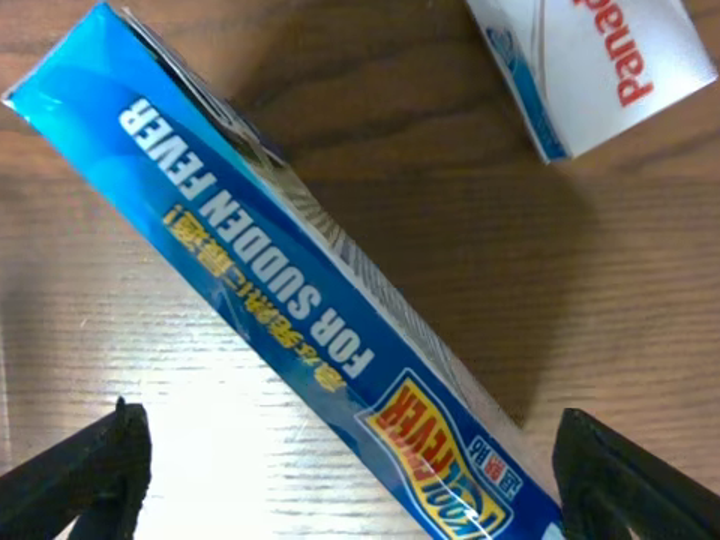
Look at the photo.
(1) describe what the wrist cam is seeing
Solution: A blue Kool Fever box lies diagonally on a wood-grain surface between two dark gripper fingertips, with part of a white Panadol box at the top right.
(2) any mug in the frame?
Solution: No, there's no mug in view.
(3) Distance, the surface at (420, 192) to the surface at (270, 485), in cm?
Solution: It comes to 13.5 cm.
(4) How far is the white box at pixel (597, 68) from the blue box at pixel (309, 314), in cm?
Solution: Estimated: 12.1 cm.
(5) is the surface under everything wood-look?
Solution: Yes, it has a brown wood grain.
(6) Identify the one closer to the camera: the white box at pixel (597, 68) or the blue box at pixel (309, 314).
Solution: That's the blue box.
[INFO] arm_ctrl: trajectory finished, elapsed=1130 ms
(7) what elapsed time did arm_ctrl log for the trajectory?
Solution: 1130 ms
